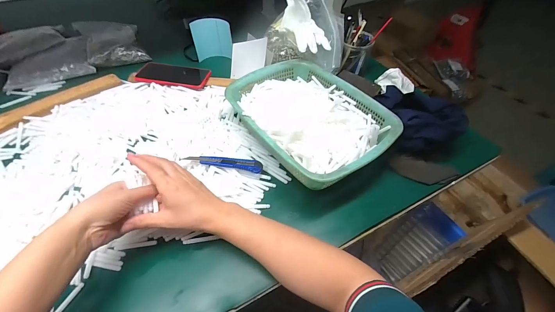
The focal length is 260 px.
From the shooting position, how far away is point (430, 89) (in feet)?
4.188

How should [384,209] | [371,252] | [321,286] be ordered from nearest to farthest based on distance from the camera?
1. [321,286]
2. [384,209]
3. [371,252]

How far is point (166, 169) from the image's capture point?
1.188ft

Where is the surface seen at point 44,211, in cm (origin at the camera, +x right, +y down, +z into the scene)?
(-35.6, 8.5, 39.3)

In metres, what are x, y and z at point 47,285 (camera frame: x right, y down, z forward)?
(-0.229, 0.129, 0.256)

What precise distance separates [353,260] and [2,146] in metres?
0.667

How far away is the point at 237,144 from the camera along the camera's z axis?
19.83 inches

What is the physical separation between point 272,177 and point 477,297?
512mm

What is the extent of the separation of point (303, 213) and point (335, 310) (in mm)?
147

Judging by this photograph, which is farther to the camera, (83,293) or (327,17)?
(327,17)

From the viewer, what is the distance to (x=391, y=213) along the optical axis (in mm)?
425

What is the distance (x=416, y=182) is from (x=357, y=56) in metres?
0.333

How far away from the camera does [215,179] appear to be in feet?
1.473

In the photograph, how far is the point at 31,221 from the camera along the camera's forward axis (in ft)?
1.270

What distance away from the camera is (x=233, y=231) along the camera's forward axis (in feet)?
1.115

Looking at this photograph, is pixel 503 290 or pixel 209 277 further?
pixel 503 290

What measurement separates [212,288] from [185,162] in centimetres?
21.8

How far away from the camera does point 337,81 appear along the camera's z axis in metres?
0.530

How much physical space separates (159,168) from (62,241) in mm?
128

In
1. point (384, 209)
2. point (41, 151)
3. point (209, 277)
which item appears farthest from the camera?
point (41, 151)

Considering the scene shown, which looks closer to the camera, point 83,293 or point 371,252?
point 83,293

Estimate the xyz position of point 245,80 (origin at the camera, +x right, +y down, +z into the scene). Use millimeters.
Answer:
(-66, -154, 523)

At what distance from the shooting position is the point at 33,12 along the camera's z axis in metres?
0.829
